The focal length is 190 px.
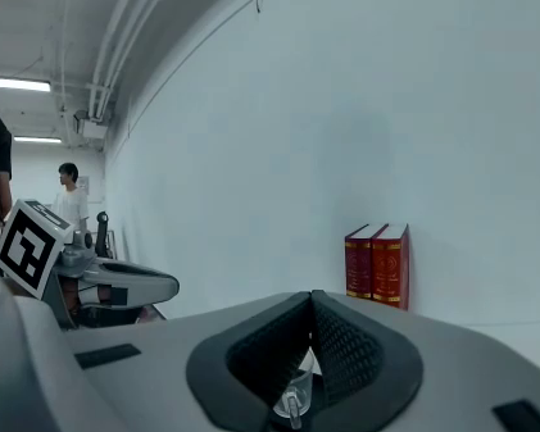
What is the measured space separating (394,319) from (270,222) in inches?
23.88

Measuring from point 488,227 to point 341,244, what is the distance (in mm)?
364

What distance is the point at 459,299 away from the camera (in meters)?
0.311

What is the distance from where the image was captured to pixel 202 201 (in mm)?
951

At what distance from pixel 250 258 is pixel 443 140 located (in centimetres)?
71.9

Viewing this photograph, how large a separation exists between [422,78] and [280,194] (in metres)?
0.525

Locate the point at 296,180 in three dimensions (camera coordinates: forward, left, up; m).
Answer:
(0.579, -0.080, 0.109)

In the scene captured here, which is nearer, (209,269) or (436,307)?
(436,307)

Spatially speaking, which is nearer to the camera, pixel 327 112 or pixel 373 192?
pixel 373 192

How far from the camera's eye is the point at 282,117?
23.24 inches

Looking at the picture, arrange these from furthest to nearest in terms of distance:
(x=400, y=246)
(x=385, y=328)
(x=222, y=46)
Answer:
(x=222, y=46)
(x=400, y=246)
(x=385, y=328)

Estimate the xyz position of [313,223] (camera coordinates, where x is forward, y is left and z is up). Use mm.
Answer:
(556, -126, -24)

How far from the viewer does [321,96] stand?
49.2cm

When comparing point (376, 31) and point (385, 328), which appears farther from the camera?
point (376, 31)

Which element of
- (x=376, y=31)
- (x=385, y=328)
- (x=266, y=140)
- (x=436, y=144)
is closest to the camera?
(x=385, y=328)

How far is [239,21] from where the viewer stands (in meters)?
0.719

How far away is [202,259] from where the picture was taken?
3.322ft

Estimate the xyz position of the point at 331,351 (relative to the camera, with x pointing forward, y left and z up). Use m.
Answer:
(0.080, -0.026, -0.065)

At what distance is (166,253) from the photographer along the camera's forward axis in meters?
1.362

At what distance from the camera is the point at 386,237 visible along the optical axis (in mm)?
287

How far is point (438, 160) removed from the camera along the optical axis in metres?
0.319

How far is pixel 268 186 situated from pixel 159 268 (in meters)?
1.348

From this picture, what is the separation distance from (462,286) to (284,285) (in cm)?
52.7
